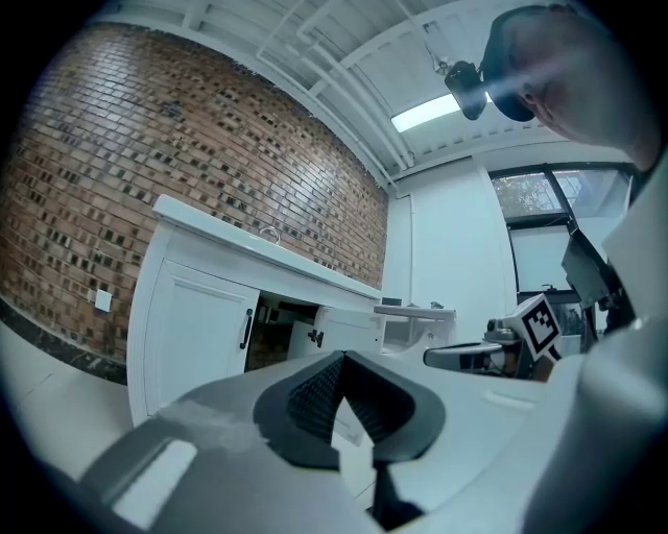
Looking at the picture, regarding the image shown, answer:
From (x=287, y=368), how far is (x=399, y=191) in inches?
97.84

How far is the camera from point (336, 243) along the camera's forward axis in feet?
4.433

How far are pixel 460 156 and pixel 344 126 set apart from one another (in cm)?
149.5

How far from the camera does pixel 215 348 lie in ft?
1.170

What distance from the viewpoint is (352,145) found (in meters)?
1.593

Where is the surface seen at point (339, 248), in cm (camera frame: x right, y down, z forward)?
(2.5, -18.3, 137.4)

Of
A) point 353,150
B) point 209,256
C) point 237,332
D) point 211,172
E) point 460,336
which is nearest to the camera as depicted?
point 209,256

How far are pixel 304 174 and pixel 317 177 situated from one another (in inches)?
5.43

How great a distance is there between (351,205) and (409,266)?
0.906 metres

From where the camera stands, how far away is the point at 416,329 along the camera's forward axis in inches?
51.58

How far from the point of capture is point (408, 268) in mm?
1651

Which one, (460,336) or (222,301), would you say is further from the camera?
(460,336)

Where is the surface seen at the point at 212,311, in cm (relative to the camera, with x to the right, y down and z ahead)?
(-34.8, 11.7, 36.7)

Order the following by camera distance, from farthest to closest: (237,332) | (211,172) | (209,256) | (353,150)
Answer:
(353,150) > (211,172) > (237,332) > (209,256)

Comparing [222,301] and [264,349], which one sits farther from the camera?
[264,349]

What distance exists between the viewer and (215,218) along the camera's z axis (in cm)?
35.0

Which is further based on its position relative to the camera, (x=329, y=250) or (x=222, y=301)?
(x=329, y=250)

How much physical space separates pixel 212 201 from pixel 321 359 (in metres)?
1.032

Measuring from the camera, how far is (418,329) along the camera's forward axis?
51.34 inches

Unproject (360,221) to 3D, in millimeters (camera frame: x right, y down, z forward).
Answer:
(250, -508, 1616)

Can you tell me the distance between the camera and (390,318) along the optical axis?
1500 mm

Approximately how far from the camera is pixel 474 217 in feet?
4.203

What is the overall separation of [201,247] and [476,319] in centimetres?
178.9
